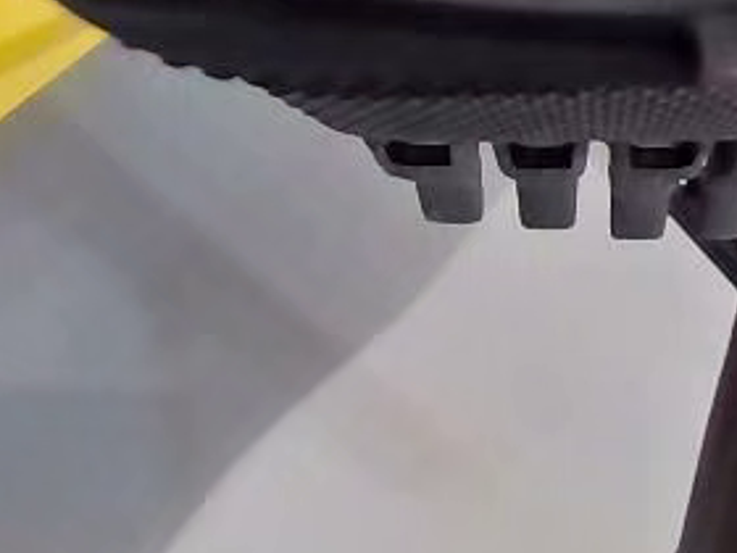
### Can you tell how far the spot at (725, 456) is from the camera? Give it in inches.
2.3 in

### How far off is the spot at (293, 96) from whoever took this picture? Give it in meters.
0.074 m

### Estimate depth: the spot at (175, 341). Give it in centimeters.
58.8 cm

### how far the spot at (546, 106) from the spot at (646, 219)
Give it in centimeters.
6.3 cm

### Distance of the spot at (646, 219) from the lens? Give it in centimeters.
12.3 cm

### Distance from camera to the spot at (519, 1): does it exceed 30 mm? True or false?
True

